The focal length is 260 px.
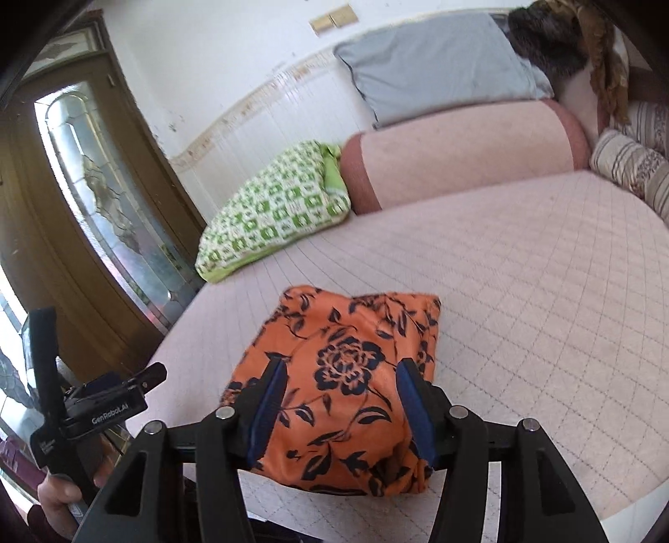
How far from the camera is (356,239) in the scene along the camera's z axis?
23.80 inches

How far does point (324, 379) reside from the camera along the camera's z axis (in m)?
0.256

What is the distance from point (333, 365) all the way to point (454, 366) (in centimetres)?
13.3

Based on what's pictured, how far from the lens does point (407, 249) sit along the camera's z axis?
18.71 inches

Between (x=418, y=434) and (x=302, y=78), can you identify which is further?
(x=302, y=78)

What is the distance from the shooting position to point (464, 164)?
571 mm

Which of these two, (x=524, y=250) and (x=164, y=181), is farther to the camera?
(x=164, y=181)

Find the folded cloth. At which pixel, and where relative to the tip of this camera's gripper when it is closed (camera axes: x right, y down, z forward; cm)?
(347, 376), offset (0.7, 4.4, 11.5)

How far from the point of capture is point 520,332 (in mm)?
240

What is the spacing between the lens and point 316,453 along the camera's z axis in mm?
183

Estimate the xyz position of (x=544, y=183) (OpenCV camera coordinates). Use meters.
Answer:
(0.512, -0.275, 0.445)

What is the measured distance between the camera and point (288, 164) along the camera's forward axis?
71.2 cm

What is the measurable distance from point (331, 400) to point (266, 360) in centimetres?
11.2

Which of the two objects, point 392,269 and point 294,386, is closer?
point 294,386

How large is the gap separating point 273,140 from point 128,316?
3.242ft

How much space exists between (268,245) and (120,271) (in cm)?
74.9

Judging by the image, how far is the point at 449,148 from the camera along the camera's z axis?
569mm

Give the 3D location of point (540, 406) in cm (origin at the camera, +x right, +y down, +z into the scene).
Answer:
(18.8, 10.5, 16.8)
